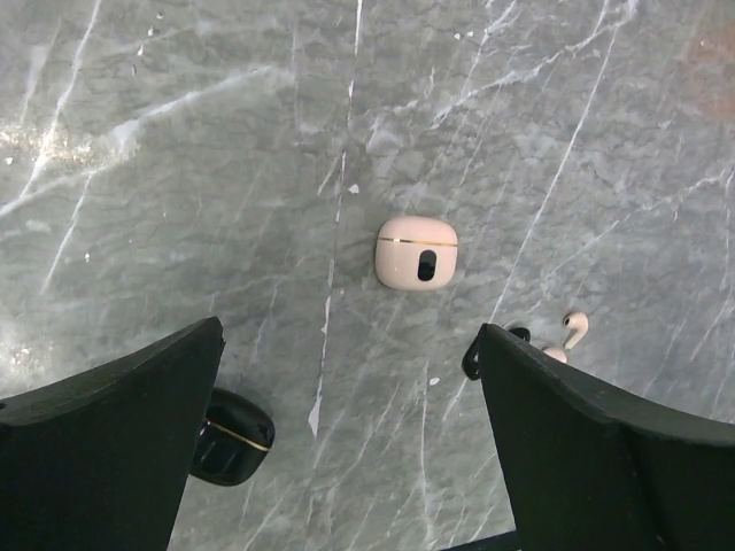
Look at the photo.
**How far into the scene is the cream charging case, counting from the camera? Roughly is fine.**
Roughly 262 mm from the viewpoint.

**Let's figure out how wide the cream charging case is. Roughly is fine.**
The cream charging case: about 51 mm.

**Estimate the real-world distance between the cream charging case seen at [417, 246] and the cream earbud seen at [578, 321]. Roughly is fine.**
roughly 175 mm

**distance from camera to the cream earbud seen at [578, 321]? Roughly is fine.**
Close to 355 mm.

